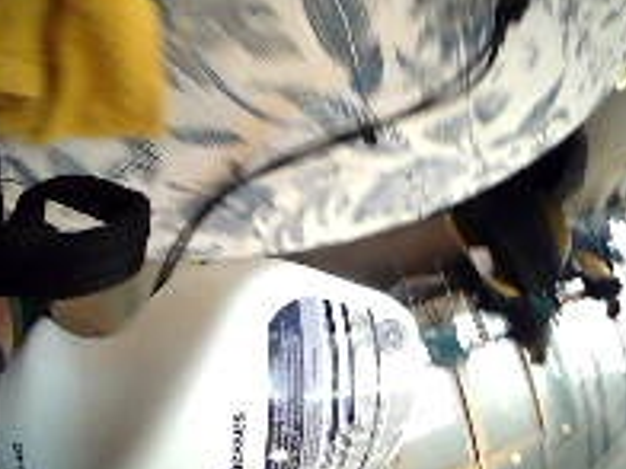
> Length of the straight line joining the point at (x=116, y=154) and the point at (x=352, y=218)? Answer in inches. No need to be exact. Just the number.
9
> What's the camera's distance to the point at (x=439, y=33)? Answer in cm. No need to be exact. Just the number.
10
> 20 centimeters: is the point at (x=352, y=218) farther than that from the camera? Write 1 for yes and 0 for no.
1
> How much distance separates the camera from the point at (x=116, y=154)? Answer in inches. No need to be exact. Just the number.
5
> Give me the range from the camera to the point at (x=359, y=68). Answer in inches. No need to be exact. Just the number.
5
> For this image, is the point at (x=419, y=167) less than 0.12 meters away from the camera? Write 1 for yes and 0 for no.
0
